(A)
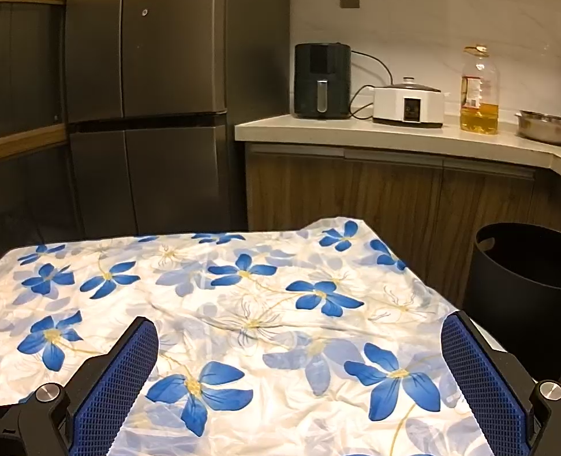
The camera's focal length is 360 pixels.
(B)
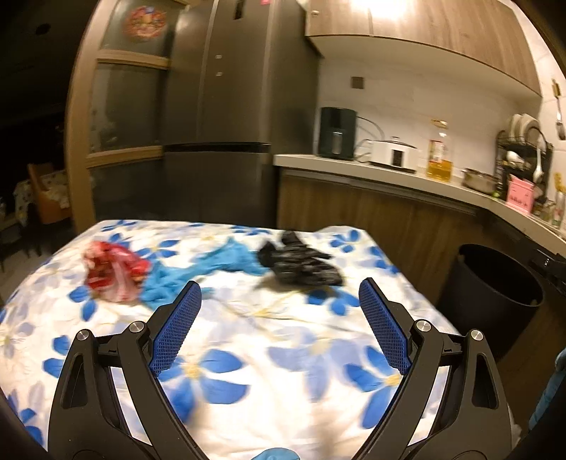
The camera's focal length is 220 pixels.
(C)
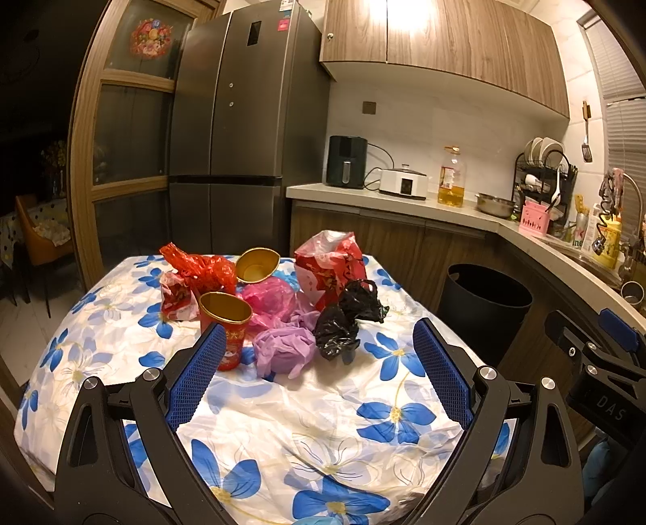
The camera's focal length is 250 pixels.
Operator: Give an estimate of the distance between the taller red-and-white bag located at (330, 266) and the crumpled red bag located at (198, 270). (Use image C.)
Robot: Going straight from the taller red-and-white bag located at (330, 266) to the crumpled red bag located at (198, 270) covers 20.8 cm.
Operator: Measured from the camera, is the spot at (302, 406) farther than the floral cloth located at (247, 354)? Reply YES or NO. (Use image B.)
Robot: NO
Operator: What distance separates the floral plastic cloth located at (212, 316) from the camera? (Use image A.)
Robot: The scene depth at the floral plastic cloth located at (212, 316) is 41.0 cm.
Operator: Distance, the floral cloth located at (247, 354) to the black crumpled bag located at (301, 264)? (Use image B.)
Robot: From the floral cloth located at (247, 354) to the black crumpled bag located at (301, 264) it is 13.5 cm.
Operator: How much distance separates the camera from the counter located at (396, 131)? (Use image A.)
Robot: Judging by eye, the counter located at (396, 131) is 94.5 cm from the camera.
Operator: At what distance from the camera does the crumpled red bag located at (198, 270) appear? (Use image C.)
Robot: Looking through the camera, the crumpled red bag located at (198, 270) is about 35.4 cm away.
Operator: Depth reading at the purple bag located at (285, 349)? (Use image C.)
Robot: The range from the camera to the purple bag located at (285, 349) is 27.4 cm.
